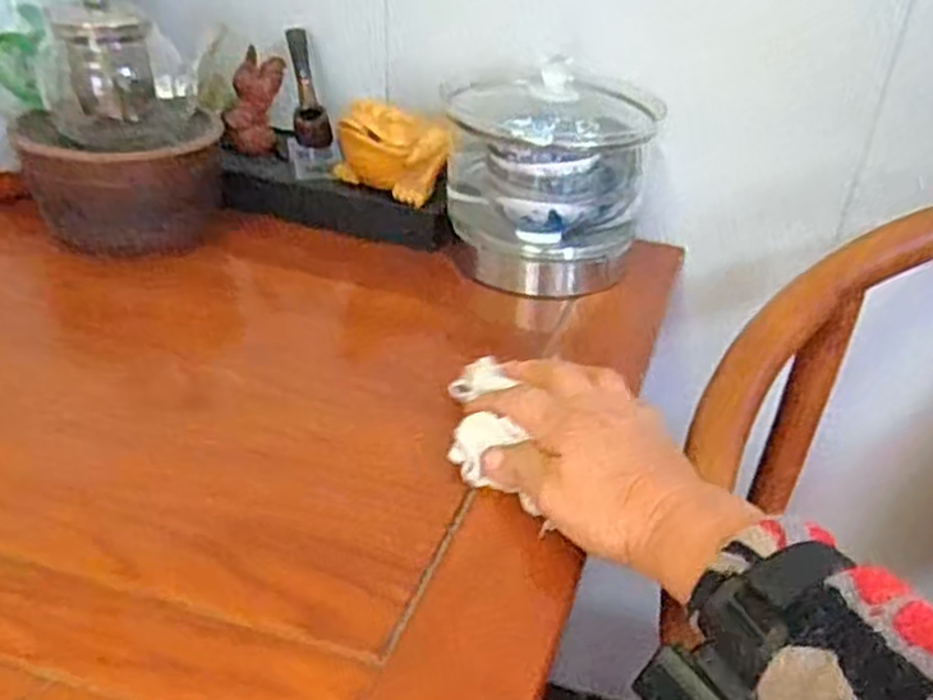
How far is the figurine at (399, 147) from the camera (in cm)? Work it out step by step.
Opposite edges: (336, 127), (448, 160)
True size ≈ 9.0 cm
Apparent size = √((448 − 336)² + (160 − 127)²) = 117 px
Focal length ≈ 860 px
Depth = focal length × true size ÷ apparent size = 860 × 9.0 ÷ 117 = 66.2 cm
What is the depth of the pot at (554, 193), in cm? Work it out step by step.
Opposite edges: (554, 57), (554, 299)
True size ≈ 18.5 cm
Apparent size = 299 − 57 = 242 px
Depth = focal length × true size ÷ apparent size = 860 × 18.5 ÷ 242 = 65.7 cm
